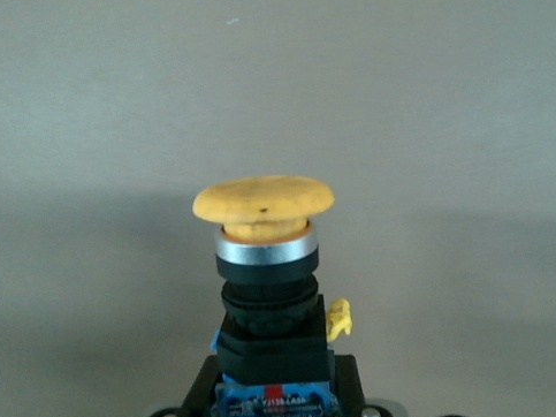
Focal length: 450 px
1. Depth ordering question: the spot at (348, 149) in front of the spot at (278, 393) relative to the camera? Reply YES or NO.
NO.
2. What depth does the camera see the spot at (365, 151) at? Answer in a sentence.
From where the picture was taken, the spot at (365, 151) is about 27.7 cm away.
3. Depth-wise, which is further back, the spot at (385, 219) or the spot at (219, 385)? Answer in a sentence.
Comparing the spot at (385, 219) with the spot at (219, 385), the object at greater depth is the spot at (385, 219).
